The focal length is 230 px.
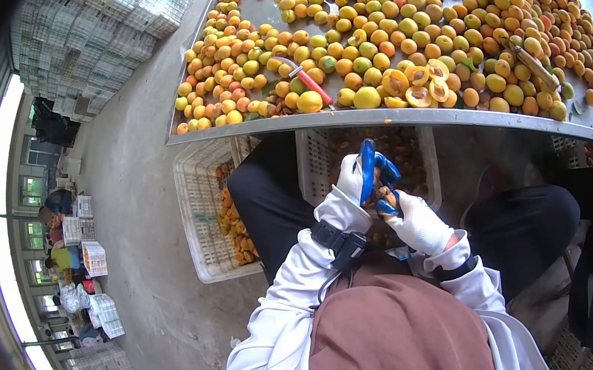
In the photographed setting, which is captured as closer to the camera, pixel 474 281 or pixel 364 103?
pixel 474 281

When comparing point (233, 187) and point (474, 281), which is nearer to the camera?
point (474, 281)

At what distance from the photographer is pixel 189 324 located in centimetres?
117.8

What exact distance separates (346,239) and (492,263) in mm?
584

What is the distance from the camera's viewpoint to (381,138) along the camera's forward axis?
73.6 cm

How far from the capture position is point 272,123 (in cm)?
45.3

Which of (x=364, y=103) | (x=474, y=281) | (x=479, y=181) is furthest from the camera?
(x=479, y=181)

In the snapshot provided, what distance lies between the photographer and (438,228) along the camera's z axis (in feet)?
0.98

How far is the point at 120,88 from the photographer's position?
2.02 m

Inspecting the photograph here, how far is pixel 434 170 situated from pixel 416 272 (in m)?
0.26

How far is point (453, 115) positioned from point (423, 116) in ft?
0.18

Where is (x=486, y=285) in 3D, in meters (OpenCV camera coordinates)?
(0.280, 0.154, 0.233)

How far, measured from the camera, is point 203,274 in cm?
78.6

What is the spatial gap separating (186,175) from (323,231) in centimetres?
75.7

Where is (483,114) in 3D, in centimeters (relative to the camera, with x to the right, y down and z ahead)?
(30.5, -11.9, 27.6)

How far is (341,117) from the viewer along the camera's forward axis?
1.285 ft

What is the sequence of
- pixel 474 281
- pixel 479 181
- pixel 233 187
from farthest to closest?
pixel 479 181 → pixel 233 187 → pixel 474 281

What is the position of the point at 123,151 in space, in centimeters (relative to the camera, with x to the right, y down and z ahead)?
(-167.7, -31.7, 174.3)

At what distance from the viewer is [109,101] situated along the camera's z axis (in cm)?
217.4

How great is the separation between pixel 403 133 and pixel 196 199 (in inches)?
33.26

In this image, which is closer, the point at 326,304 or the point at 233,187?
the point at 326,304

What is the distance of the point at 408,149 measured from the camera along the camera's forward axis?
0.64 metres

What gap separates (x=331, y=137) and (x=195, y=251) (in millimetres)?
674
